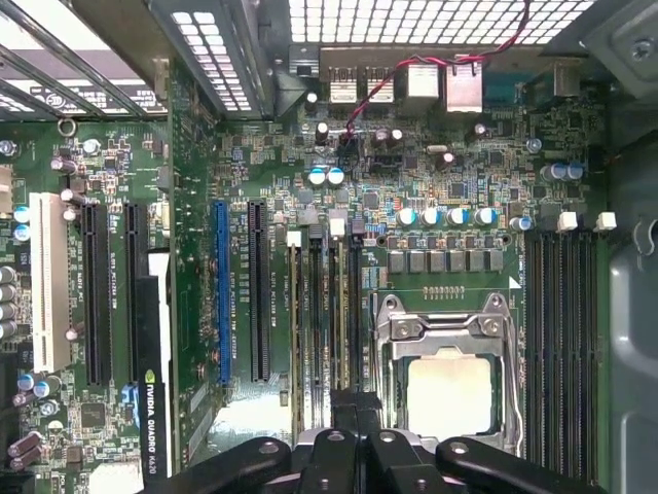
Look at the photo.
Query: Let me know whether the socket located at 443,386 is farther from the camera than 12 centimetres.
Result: Yes
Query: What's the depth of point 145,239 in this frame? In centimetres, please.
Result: Around 20.4 centimetres
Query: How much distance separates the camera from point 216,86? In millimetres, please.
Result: Around 166 millimetres
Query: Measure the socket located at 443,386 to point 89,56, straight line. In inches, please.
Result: Around 8.2 inches
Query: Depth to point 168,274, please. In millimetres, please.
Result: Around 141 millimetres
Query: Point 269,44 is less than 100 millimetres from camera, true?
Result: No
